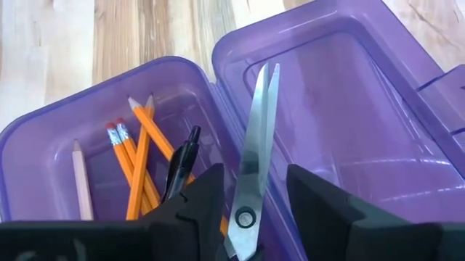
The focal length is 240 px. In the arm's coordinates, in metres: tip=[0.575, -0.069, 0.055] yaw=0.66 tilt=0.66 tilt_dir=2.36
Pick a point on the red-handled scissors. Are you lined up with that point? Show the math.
Red-handled scissors: at (259, 124)
Spot straight below the gripper: (256, 175)
Gap right in the image ≈ 0.002 m
Gap up in the image ≈ 0.026 m
Image right, in the arm's axes = (cos(yaw), sin(yaw)) = (cos(0.66), sin(0.66)) = (0.790, 0.613)
Image up, in the arm's axes = (-sin(yaw), cos(yaw)) = (-0.613, 0.790)
Move = gap right * image right + gap up * image up = 0.002 * (0.790, 0.613) + 0.026 * (-0.613, 0.790) = (-0.014, 0.022) m
Goal = tip + move = (0.575, -0.069) + (-0.014, 0.022) = (0.561, -0.047) m
Length of the move = sqrt((-0.014)^2 + 0.022^2) = 0.026 m
Lined up (within 0.02 m)? 0.026 >= 0.02, so no
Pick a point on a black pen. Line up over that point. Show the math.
Black pen: at (182, 156)
Spot straight below the gripper: (256, 175)
Gap right in the image ≈ -0.046 m
Gap up in the image ≈ 0.014 m
Image right, in the arm's axes = (cos(yaw), sin(yaw)) = (cos(0.66), sin(0.66)) = (0.790, 0.613)
Image up, in the arm's axes = (-sin(yaw), cos(yaw)) = (-0.613, 0.790)
Move = gap right * image right + gap up * image up = -0.046 * (0.790, 0.613) + 0.014 * (-0.613, 0.790) = (-0.045, -0.017) m
Goal = tip + move = (0.575, -0.069) + (-0.045, -0.017) = (0.530, -0.086) m
Length of the move = sqrt((-0.045)^2 + (-0.017)^2) = 0.048 m
Lined up before moving (within 0.02 m)? 0.048 >= 0.02, so no
